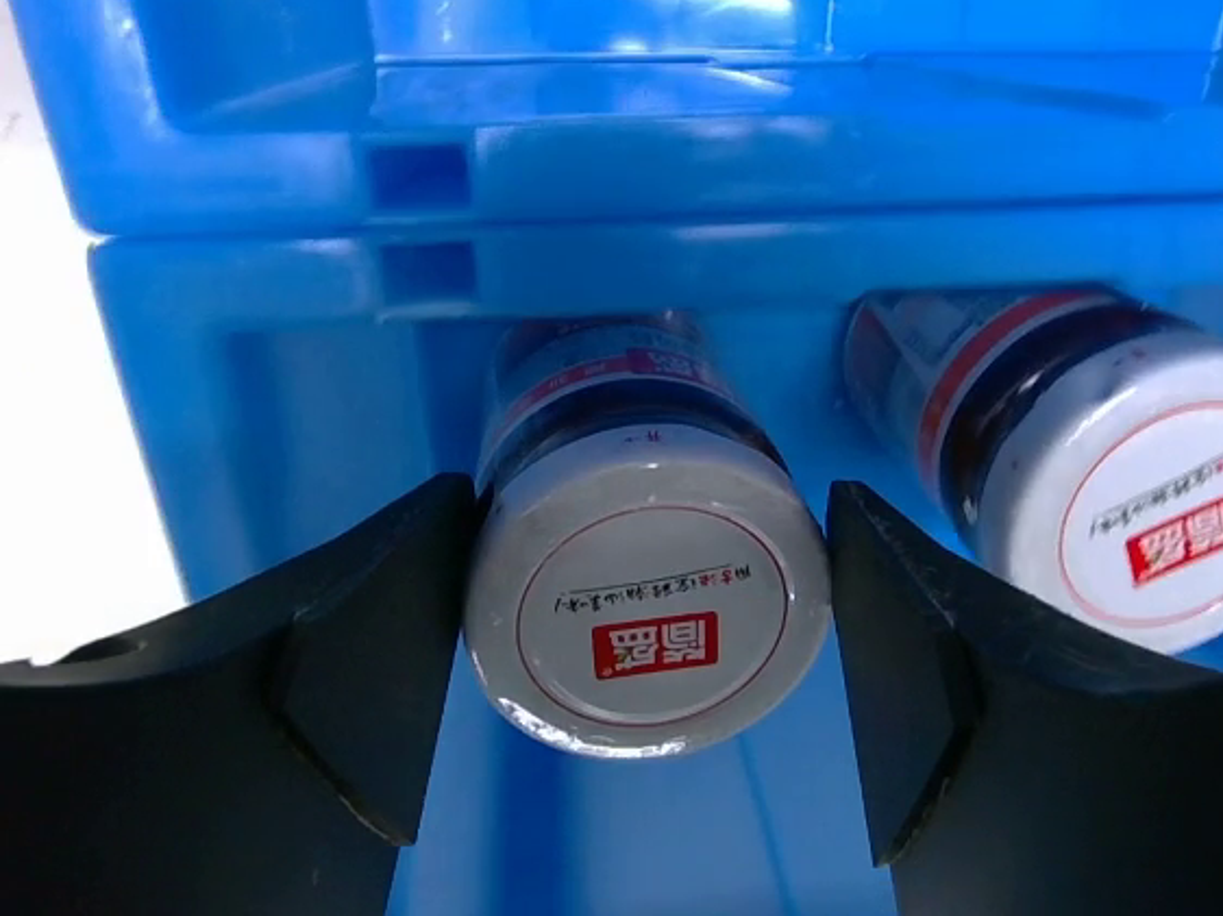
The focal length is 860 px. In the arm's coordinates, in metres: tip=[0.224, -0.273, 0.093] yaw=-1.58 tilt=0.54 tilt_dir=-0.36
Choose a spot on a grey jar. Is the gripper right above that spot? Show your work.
Grey jar: at (651, 614)
Where the gripper would land: (649, 498)
Gap right in the image ≈ -0.004 m
Gap up in the image ≈ -0.002 m
Image right, in the arm's axes = (cos(yaw), sin(yaw)) = (cos(-1.58), sin(-1.58)) = (-0.009, -1.000)
Image up, in the arm's axes = (-sin(yaw), cos(yaw)) = (1.000, -0.009)
Move = gap right · image right + gap up · image up = -0.004 · (-0.009, -1.000) + (-0.002) · (1.000, -0.009) = (-0.002, 0.004) m
New position = tip + move = (0.224, -0.273) + (-0.002, 0.004) = (0.222, -0.269) m
Length of the move = √((-0.002)² + 0.004²) = 0.004 m
Lined up (within 0.02 m)? 0.004 < 0.02, so yes
